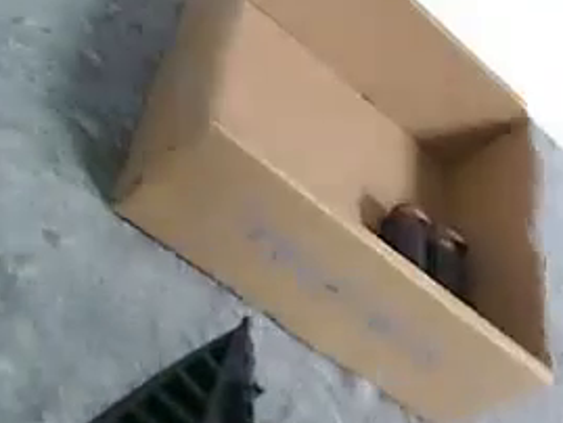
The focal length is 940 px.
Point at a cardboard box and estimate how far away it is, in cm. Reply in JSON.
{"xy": [204, 145], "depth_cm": 26.3}
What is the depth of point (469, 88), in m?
0.42
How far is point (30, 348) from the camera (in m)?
0.24
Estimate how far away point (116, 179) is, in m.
0.29
